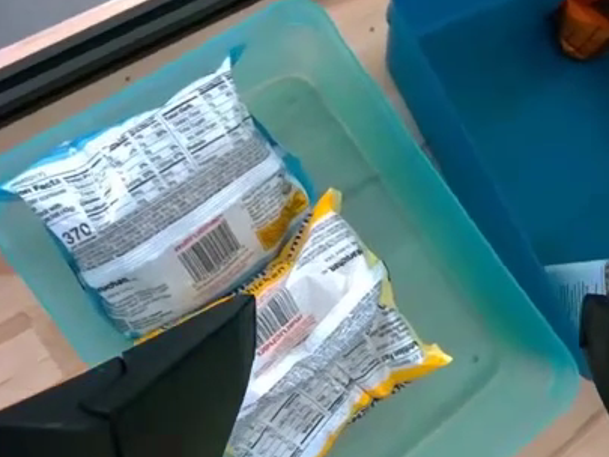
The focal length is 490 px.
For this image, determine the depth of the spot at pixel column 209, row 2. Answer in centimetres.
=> ~30.1 centimetres
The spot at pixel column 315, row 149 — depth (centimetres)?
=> ~30.6 centimetres
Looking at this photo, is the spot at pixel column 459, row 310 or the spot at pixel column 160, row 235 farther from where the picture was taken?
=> the spot at pixel column 459, row 310
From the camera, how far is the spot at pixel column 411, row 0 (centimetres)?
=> ~27.1 centimetres
